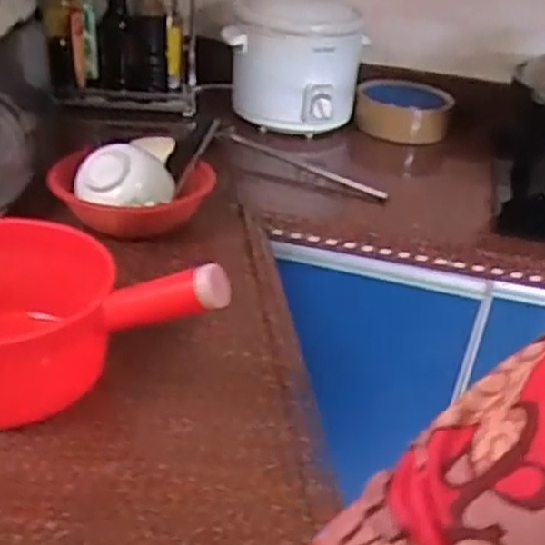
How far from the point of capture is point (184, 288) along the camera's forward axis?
571 mm

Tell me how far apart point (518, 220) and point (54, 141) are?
79.8 centimetres

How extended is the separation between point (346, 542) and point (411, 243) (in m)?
0.654

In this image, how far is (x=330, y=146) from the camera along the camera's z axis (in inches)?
50.38

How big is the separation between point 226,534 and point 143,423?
0.142 meters

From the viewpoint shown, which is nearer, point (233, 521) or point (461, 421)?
point (461, 421)

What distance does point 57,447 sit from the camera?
0.589 metres

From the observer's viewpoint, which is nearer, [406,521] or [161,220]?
[406,521]

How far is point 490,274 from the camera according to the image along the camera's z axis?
93.4cm

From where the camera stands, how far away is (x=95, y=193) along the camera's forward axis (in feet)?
2.783

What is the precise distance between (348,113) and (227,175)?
265 millimetres

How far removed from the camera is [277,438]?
617mm

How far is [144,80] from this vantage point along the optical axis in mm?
1271

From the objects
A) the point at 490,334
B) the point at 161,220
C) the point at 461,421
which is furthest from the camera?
the point at 490,334

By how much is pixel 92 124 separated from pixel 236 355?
2.246 ft

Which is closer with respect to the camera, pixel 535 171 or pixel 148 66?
pixel 535 171

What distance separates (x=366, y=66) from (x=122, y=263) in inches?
27.20

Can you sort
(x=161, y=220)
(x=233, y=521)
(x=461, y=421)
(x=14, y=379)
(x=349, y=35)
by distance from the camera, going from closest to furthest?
(x=461, y=421), (x=233, y=521), (x=14, y=379), (x=161, y=220), (x=349, y=35)

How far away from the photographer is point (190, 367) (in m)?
0.702

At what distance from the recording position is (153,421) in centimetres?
62.8

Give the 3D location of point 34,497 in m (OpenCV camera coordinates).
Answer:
(-0.183, 0.173, 0.544)

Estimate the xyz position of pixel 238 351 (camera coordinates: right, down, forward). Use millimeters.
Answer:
(-35, 81, 726)

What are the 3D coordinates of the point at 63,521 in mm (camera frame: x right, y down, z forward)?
(-156, 186, 527)
